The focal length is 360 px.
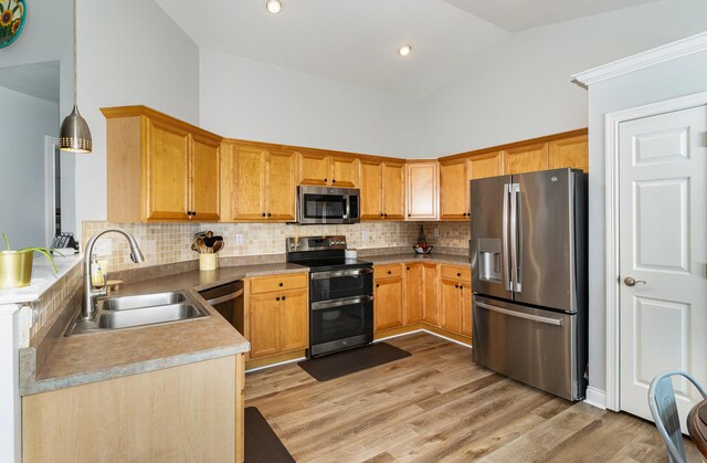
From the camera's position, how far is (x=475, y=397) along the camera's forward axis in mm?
2883

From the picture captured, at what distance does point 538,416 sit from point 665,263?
1.35 m

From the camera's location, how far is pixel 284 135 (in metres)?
4.12

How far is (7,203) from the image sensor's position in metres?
2.08

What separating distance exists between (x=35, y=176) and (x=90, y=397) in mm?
1844

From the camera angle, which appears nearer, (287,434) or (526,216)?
(287,434)

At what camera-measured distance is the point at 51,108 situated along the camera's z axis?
2.47 m

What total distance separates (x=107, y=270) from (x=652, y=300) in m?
3.85

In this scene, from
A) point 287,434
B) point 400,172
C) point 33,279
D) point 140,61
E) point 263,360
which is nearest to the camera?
point 33,279

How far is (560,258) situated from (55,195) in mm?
3692

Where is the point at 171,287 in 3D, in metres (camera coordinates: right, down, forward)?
(-1.31, 0.41, 2.59)

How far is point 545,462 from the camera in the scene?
6.86 feet

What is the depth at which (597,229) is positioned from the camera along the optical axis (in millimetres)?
2725

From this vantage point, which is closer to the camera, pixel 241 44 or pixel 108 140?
pixel 108 140

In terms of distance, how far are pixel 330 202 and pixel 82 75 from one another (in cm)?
241

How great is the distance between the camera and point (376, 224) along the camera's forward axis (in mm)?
4930

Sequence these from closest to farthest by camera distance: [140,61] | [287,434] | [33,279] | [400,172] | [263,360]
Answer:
[33,279] < [287,434] < [140,61] < [263,360] < [400,172]

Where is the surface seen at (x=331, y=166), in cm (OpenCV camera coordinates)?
(-25, -75, 415)

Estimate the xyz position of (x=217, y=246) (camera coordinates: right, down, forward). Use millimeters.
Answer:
(-1345, 153, 3551)

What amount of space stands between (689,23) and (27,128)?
483cm

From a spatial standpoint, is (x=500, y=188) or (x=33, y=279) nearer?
(x=33, y=279)

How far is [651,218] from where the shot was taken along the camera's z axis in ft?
8.00

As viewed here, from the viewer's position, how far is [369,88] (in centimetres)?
476
